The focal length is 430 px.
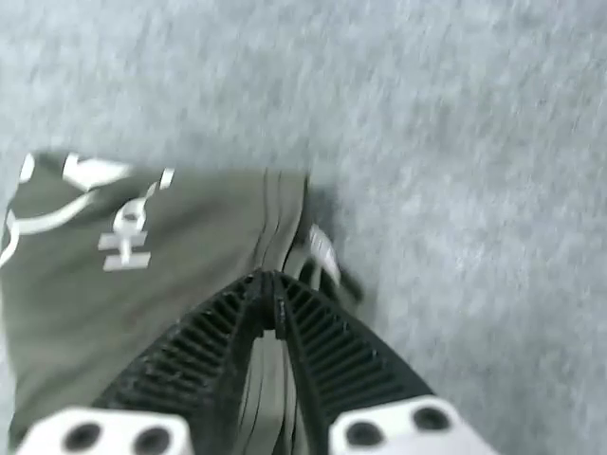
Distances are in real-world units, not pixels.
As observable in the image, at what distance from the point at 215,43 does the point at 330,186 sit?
0.08 m

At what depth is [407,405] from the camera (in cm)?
7.9

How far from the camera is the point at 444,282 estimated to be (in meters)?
0.22

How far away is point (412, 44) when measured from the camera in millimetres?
193

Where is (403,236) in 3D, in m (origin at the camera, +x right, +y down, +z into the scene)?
(0.052, 0.007, 0.214)

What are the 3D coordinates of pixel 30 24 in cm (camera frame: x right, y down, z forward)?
(-12.2, -9.0, 19.6)

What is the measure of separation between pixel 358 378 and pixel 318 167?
131 millimetres

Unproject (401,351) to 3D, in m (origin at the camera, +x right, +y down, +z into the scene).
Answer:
(0.055, 0.068, 0.228)

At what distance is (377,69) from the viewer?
19.6cm

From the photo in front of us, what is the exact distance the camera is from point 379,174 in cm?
20.7

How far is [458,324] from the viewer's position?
224mm

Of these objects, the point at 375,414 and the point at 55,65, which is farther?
the point at 55,65

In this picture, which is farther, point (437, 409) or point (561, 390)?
point (561, 390)

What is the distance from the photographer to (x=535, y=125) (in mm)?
200

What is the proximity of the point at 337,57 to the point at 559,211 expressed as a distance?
129mm

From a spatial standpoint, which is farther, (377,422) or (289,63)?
(289,63)

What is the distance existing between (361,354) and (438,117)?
5.51 inches

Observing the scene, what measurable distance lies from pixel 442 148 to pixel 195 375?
159 mm

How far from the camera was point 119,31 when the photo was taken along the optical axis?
19.6 cm

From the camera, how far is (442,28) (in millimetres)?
192

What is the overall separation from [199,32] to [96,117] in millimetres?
63
